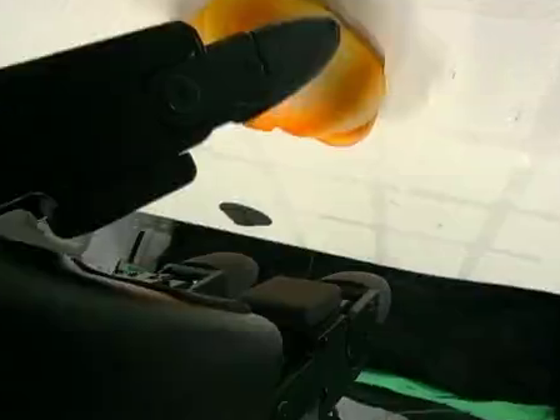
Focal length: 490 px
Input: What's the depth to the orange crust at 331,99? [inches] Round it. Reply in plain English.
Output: In camera coordinates, the orange crust at 331,99 has a depth of 8 in.
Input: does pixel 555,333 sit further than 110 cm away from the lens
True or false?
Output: False
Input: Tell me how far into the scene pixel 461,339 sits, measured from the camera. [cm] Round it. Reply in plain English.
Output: Relative to the camera, pixel 461,339 sits at a depth of 76 cm.
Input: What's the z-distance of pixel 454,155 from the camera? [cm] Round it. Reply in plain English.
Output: Pixel 454,155 appears at a camera distance of 29 cm.
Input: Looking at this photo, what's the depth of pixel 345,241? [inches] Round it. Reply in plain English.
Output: The camera sees pixel 345,241 at a depth of 20 in.
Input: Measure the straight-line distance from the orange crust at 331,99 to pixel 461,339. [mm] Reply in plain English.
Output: Between the orange crust at 331,99 and pixel 461,339, the distance is 668 mm.
